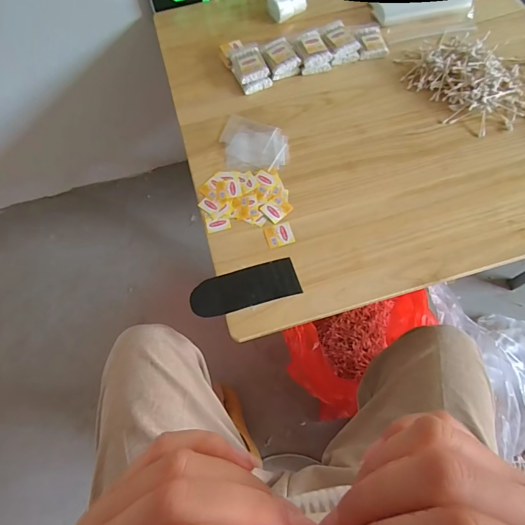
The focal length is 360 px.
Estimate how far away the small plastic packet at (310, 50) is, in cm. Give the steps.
Opposite edges: (308, 31), (320, 73)
Actual size ≈ 8.7 cm
Apparent size = √((320 - 308)² + (73 - 31)²) = 44 px
Depth = focal length × actual size / apparent size = 360 × 8.7 / 44 = 71.2 cm
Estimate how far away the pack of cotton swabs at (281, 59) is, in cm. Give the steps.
Opposite edges: (275, 40), (290, 77)
Actual size ≈ 8.0 cm
Apparent size = √((290 - 275)² + (77 - 40)²) = 40 px
Depth = focal length × actual size / apparent size = 360 × 8.0 / 40 = 72.0 cm
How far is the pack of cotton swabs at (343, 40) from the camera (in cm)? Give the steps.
Opposite edges: (334, 21), (348, 63)
Actual size ≈ 8.9 cm
Apparent size = √((348 - 334)² + (63 - 21)²) = 44 px
Depth = focal length × actual size / apparent size = 360 × 8.9 / 44 = 72.8 cm
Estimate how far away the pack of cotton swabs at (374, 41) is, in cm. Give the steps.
Opposite edges: (369, 26), (375, 58)
Actual size ≈ 6.7 cm
Apparent size = √((375 - 369)² + (58 - 26)²) = 33 px
Depth = focal length × actual size / apparent size = 360 × 6.7 / 33 = 73.1 cm
